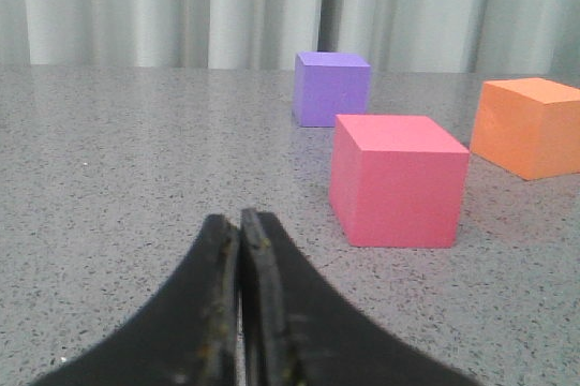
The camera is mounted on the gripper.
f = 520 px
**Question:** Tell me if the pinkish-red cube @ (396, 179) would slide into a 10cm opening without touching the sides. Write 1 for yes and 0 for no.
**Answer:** 1

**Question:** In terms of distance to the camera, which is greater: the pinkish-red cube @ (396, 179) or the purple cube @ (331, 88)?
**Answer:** The purple cube.

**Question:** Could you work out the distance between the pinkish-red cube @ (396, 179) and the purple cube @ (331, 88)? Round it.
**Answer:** 8in.

